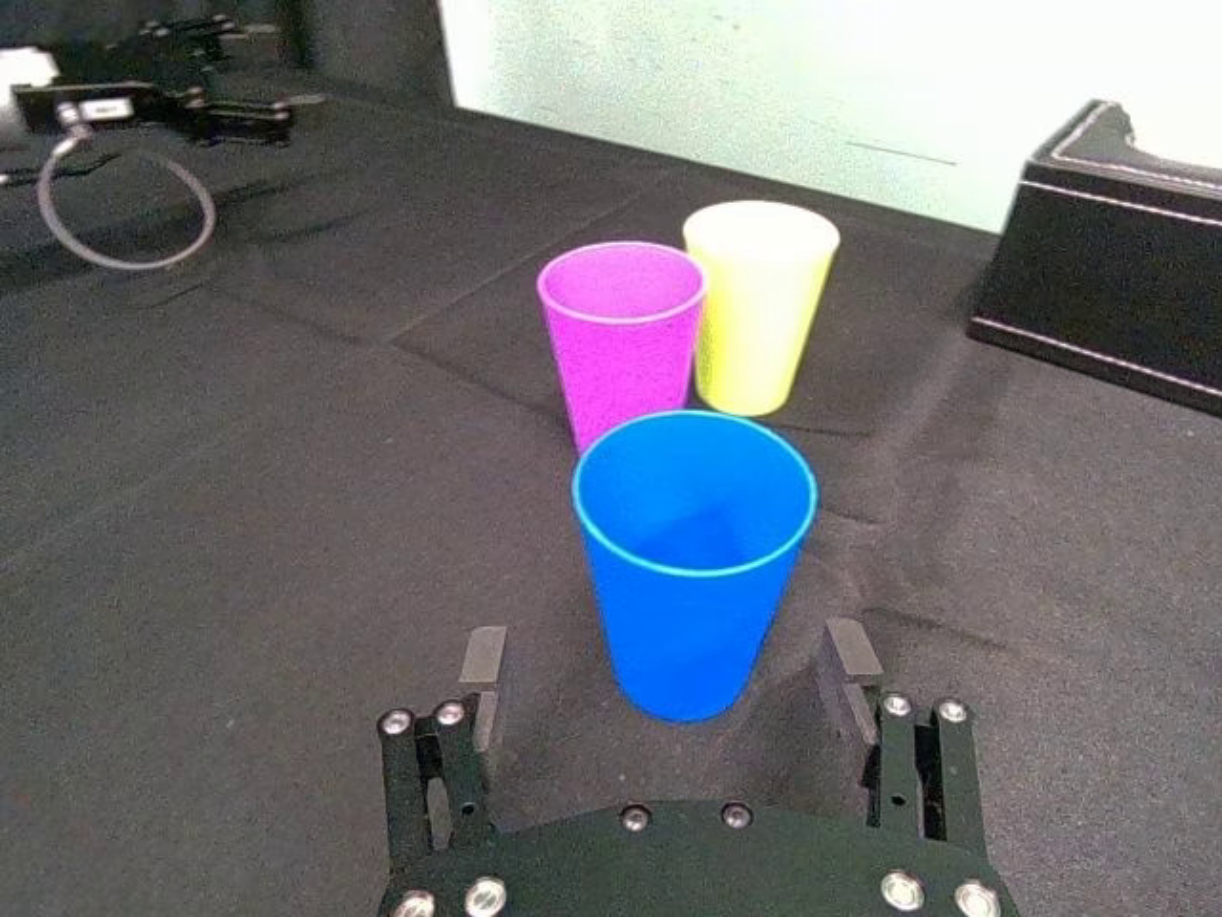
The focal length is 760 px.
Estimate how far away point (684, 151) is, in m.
0.919
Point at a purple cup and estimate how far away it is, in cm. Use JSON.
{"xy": [623, 341], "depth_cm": 26.6}
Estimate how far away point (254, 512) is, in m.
0.307
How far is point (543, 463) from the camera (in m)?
0.330
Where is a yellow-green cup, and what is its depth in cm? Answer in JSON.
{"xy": [760, 302], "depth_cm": 30.5}
